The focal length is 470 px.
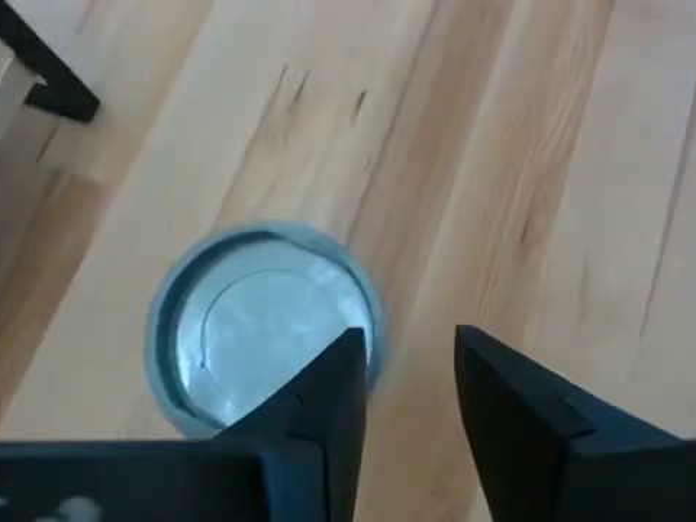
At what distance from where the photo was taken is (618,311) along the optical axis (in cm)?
17.9

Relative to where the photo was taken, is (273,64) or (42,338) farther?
(273,64)

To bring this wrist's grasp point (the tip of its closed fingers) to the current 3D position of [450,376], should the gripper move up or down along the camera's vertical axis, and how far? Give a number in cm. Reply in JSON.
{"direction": "down", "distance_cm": 2.3}

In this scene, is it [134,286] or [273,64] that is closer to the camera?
[134,286]

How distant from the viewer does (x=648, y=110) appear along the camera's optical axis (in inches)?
7.85

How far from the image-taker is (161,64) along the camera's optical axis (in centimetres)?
21.4

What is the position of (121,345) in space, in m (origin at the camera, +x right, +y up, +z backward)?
(-0.088, -0.033, -0.184)

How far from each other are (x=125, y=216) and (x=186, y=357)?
9.3 cm

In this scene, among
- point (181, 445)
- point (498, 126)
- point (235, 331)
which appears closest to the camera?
point (181, 445)

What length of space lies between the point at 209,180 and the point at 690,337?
20.3 centimetres

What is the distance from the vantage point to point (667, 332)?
0.18m

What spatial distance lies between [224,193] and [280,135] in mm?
35

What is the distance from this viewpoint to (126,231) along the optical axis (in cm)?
19.6

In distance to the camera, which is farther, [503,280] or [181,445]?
[503,280]

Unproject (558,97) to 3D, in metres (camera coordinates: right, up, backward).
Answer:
(0.093, 0.072, -0.203)

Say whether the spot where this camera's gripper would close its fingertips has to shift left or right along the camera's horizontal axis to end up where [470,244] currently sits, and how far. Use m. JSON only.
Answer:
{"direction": "right", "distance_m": 0.035}

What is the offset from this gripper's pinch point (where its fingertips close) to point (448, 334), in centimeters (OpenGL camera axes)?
(2.5, -0.8, -7.1)

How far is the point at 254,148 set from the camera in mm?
202

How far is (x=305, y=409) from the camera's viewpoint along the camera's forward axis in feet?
0.22

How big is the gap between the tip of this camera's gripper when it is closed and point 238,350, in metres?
0.05

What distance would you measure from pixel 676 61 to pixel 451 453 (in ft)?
0.65

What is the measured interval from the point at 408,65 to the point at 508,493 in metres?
0.18

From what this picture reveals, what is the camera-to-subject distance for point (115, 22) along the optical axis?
221 mm

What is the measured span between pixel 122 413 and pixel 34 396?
35mm

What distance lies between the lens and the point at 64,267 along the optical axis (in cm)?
19.3

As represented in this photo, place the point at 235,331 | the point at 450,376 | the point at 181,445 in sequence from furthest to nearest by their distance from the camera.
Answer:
1. the point at 450,376
2. the point at 235,331
3. the point at 181,445

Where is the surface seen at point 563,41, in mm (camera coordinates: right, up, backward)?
(98, 100, -209)
